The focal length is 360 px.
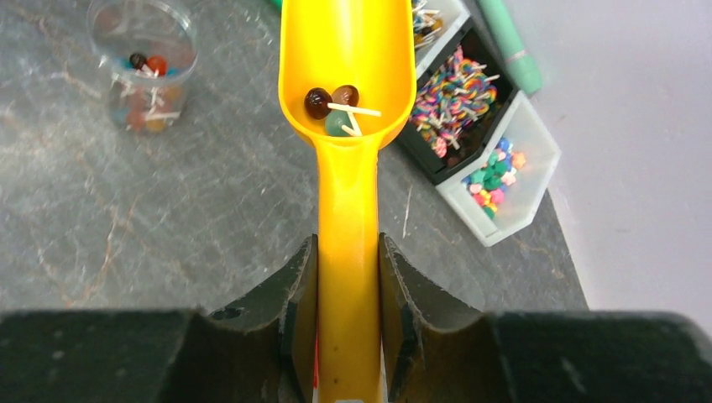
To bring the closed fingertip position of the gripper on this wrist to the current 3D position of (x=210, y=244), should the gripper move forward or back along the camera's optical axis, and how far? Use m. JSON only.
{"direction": "forward", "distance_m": 0.190}

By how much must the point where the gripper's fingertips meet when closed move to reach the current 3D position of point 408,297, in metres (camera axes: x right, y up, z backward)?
(0.014, -0.006, 0.064)

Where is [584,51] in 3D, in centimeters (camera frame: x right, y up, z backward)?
(34.8, 22.8, -54.3)

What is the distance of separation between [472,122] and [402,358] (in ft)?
1.533

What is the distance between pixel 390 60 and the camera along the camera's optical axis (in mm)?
167

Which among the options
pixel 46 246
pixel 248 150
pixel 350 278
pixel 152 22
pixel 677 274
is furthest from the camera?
pixel 677 274

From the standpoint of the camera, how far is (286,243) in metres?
0.379

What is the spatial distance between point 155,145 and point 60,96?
77 mm

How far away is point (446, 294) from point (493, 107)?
46.1 centimetres

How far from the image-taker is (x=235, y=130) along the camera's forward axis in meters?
0.365

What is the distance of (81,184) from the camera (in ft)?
0.966

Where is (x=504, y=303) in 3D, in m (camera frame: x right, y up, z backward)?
(0.225, -0.151, -0.543)

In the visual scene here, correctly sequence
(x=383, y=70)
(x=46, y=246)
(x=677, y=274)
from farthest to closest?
1. (x=677, y=274)
2. (x=46, y=246)
3. (x=383, y=70)

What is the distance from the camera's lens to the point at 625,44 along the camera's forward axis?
505mm

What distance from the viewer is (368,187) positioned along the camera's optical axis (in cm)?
13.6

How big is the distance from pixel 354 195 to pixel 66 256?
0.276 m

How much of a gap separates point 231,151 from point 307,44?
21.5 centimetres

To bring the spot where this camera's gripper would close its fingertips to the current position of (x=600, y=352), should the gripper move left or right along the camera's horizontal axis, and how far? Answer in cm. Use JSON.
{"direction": "right", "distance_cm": 2.3}

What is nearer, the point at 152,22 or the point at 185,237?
the point at 152,22

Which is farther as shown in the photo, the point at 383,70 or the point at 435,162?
the point at 435,162

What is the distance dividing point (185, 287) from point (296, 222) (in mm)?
123

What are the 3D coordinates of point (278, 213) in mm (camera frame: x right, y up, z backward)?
(-79, -11, -377)

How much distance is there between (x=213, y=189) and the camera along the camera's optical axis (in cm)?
34.7

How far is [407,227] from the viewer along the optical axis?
1.524ft

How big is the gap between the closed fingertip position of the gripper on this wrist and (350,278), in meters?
0.027

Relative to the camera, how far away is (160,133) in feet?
1.081

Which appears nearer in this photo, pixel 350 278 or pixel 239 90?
pixel 350 278
